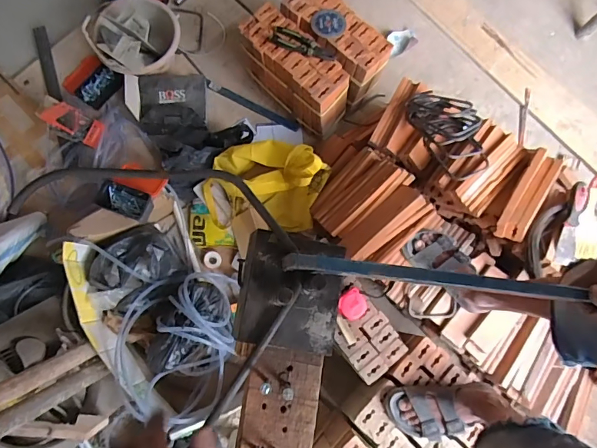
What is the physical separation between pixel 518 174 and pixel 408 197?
0.26 meters

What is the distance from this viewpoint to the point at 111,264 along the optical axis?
1138 mm

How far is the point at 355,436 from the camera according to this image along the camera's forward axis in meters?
1.03

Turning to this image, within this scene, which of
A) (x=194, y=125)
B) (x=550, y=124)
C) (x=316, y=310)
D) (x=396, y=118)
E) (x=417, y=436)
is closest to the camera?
(x=316, y=310)

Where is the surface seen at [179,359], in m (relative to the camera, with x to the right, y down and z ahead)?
(-0.300, 0.338, 1.063)

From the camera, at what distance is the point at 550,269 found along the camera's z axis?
41.07 inches

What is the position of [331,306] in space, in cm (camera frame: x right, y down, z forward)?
(2.7, 6.9, 36.3)

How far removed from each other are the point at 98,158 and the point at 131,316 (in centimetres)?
49.9

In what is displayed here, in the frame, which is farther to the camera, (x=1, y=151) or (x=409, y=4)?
(x=409, y=4)

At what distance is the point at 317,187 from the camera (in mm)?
1192

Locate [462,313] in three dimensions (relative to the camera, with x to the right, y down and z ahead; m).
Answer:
(0.416, 0.229, 1.134)

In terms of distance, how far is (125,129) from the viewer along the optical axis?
131.4cm

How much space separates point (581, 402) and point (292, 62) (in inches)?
50.69

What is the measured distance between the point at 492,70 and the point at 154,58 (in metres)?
1.14

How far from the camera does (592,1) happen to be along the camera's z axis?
157.7cm

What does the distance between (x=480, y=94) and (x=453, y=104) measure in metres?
0.42

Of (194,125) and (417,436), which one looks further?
(194,125)

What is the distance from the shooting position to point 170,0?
4.616 ft

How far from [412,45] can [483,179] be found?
26.51 inches

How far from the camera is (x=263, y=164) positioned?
49.22 inches

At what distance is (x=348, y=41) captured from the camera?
123.3 cm

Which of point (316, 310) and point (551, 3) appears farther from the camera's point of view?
point (551, 3)

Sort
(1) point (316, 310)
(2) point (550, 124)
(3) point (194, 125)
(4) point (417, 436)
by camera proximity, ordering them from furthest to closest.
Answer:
(2) point (550, 124) > (3) point (194, 125) > (4) point (417, 436) > (1) point (316, 310)
